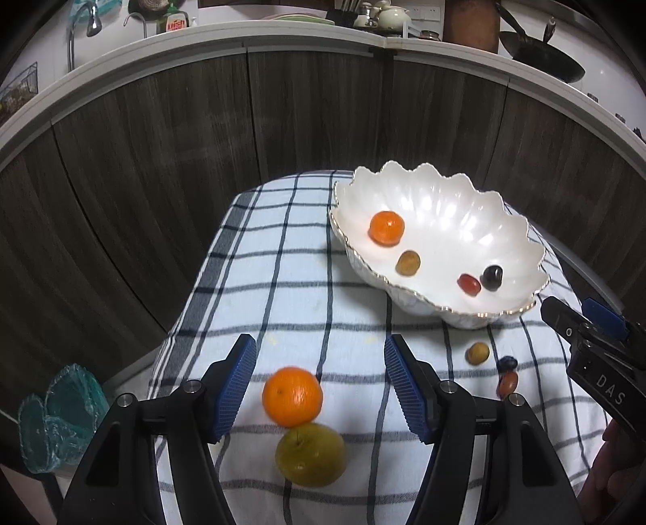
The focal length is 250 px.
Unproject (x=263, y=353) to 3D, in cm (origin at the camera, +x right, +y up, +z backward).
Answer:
(-5.0, -7.2, -21.3)

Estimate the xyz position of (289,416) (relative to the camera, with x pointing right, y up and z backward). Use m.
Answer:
(-0.021, -0.097, -0.150)

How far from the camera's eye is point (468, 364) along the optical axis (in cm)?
20.0

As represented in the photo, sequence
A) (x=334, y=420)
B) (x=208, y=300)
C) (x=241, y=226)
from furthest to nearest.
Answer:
(x=241, y=226)
(x=208, y=300)
(x=334, y=420)

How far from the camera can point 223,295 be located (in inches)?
10.06

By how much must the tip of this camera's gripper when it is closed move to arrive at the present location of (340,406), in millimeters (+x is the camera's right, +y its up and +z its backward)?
(17, -72, -50)

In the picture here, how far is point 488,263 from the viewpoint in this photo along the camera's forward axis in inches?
11.20

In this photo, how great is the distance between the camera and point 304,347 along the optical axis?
219 millimetres

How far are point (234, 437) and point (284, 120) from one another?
595 mm

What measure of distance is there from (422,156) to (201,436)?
0.796m

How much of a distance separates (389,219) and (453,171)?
0.484 meters

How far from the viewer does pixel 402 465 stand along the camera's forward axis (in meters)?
0.141

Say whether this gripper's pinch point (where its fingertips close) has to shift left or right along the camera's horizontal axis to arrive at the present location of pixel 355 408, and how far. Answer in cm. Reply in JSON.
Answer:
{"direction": "right", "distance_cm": 3.0}

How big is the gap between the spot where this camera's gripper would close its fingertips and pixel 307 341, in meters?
0.097

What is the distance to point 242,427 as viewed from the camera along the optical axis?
0.162 meters

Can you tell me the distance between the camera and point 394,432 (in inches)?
6.39

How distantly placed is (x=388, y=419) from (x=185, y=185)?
1.712 ft

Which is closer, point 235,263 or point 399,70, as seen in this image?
point 235,263

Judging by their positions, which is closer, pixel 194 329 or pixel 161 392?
pixel 161 392

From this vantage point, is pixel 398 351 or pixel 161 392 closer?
pixel 398 351

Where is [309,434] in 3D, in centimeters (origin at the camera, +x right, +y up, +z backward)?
(-0.6, -10.1, -13.4)

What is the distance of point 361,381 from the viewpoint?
196 mm

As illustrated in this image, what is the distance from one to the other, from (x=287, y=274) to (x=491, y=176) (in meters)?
0.602

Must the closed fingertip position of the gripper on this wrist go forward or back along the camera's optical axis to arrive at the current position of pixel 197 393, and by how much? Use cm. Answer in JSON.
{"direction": "back", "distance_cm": 6.2}

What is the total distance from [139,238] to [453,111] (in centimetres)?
82.1

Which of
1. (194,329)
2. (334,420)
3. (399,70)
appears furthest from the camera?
(399,70)

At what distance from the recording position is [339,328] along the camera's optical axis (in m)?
0.233
